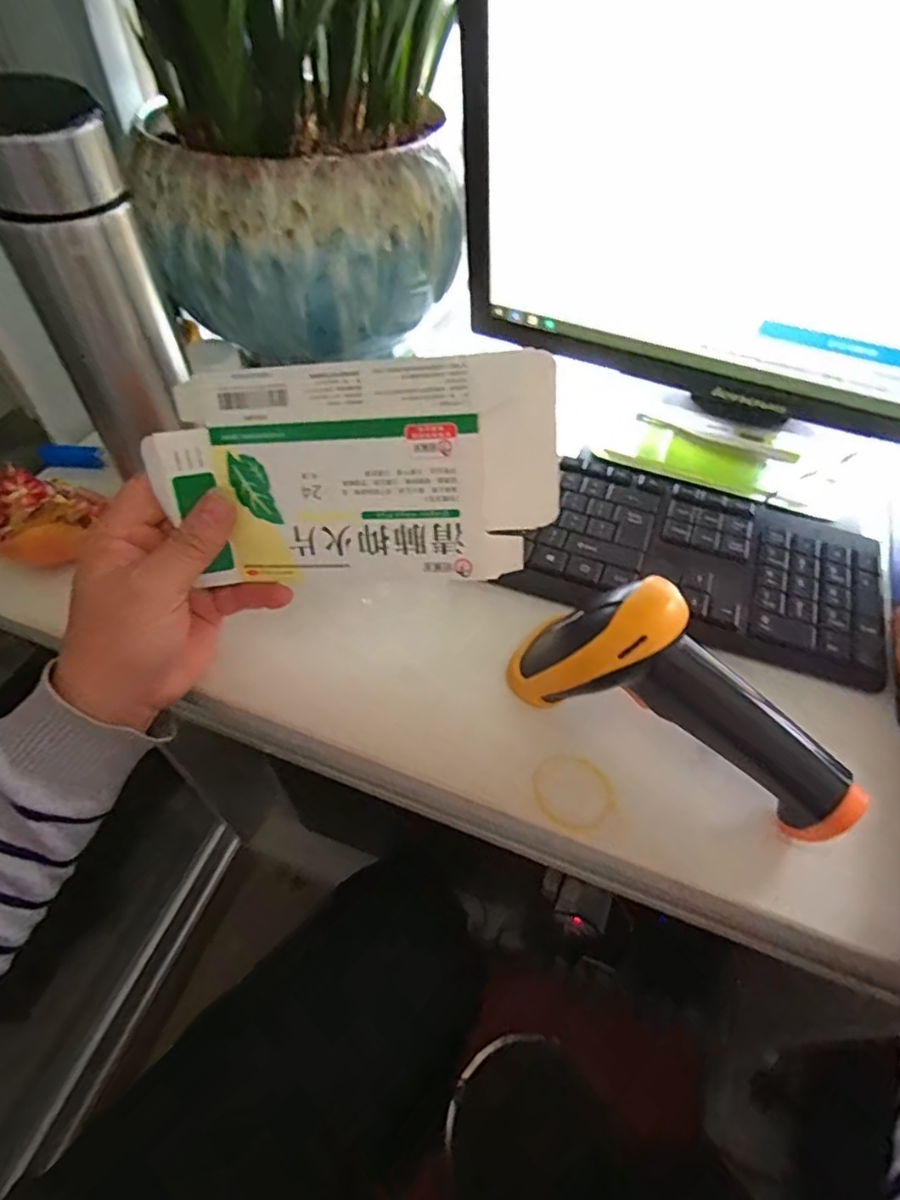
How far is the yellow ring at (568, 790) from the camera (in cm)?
30.5
